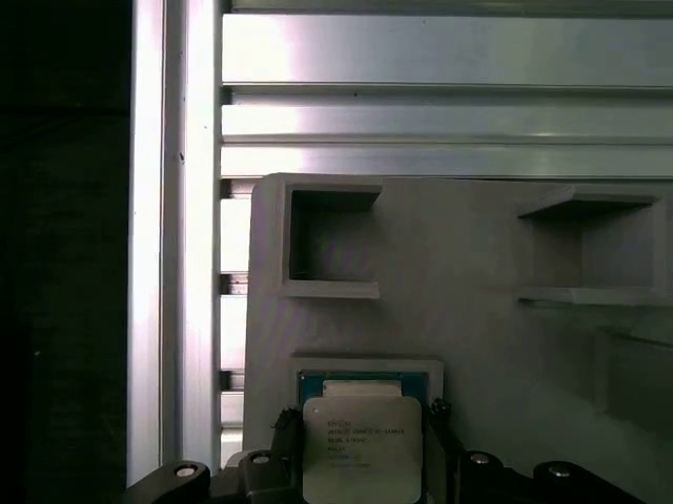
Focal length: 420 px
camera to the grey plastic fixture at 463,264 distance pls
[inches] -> Approximately 6.6in
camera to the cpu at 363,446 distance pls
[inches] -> Approximately 5.8in
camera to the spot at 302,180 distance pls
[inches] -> Approximately 5.2in
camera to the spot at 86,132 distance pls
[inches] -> Approximately 39.8in
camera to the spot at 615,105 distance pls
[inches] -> Approximately 7.1in
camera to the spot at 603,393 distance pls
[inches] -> Approximately 6.5in
